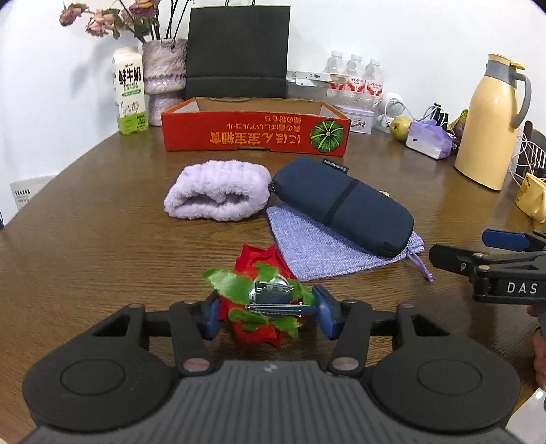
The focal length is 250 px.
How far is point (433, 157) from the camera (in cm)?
51.0
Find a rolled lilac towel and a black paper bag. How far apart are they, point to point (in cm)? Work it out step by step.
Rolled lilac towel: pixel (217, 195), depth ≈ 22.2 cm
Black paper bag: pixel (237, 51), depth ≈ 50.6 cm
Difference in the image plane ≈ 39.8 cm
Depth difference = 50.6 − 22.2 = 28.4 cm
Distance = √(difference in the image plane² + depth difference²) = √(39.8² + 28.4²) = 48.9 cm
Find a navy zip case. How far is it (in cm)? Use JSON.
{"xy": [341, 202], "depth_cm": 21.6}
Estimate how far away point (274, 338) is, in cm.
12.6
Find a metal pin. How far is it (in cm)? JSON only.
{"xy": [273, 293], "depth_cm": 12.6}
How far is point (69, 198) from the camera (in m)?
0.276
